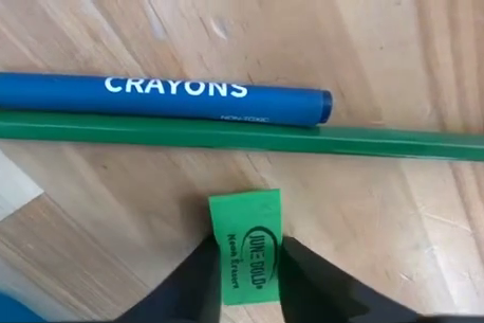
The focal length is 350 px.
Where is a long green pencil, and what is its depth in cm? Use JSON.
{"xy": [235, 139], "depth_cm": 8.0}
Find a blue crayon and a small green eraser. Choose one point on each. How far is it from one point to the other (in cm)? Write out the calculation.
Blue crayon: at (141, 93), depth ≈ 7.3 cm
Small green eraser: at (247, 246), depth ≈ 9.5 cm
Offset in the image plane ≈ 4.3 cm
Depth offset = 9.5 - 7.3 = 2.2 cm
Total distance = √(offset in the image plane² + depth offset²) = √(4.3² + 2.2²) = 4.8 cm
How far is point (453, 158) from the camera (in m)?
0.086
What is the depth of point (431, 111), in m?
0.082
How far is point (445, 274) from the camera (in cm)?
11.4
